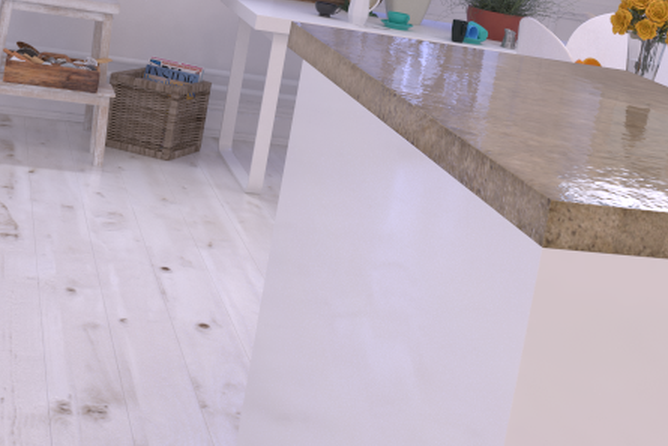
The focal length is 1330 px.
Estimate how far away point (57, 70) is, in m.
4.446
